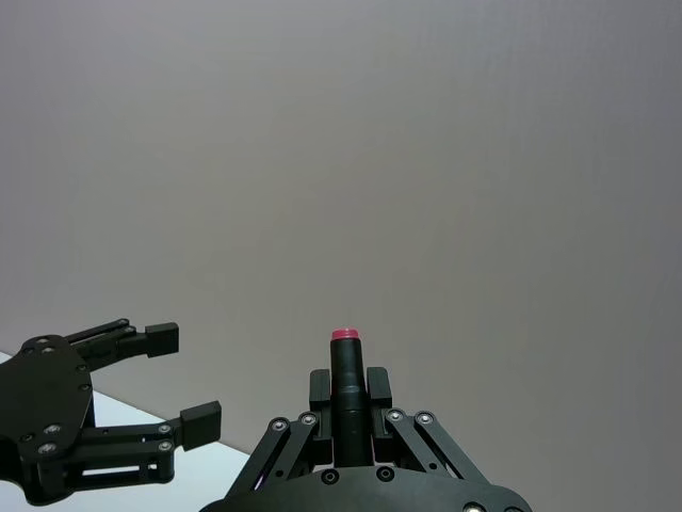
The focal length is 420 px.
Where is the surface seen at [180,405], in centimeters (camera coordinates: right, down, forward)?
(-18.4, 17.5, 48.9)

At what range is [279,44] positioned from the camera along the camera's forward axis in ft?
1.22

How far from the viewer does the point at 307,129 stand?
37.1 cm

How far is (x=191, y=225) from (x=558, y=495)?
1.350 ft

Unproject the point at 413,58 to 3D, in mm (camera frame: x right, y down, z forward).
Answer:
(59, -153, 322)

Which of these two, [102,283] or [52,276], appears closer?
[102,283]

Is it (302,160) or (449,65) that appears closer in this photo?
(449,65)

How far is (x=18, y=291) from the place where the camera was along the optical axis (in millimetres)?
609

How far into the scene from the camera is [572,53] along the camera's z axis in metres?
0.28

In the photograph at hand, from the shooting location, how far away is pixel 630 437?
0.29m

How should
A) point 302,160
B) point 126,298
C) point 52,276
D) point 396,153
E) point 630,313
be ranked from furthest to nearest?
point 52,276 → point 126,298 → point 302,160 → point 396,153 → point 630,313

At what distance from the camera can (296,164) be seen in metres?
0.38

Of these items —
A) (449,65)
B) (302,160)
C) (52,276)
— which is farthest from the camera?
(52,276)

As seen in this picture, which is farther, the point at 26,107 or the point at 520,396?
the point at 26,107

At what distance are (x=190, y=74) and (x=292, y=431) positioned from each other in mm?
398

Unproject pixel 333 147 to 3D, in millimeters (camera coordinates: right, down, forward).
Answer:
(-4, -94, 363)

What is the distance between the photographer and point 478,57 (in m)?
0.30

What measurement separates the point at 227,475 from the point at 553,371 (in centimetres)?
31.0

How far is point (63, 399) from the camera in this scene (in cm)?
18.2

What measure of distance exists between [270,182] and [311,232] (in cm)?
6.3

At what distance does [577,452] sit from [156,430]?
0.30m

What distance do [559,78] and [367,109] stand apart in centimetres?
14.1

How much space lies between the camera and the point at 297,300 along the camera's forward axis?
0.40 m
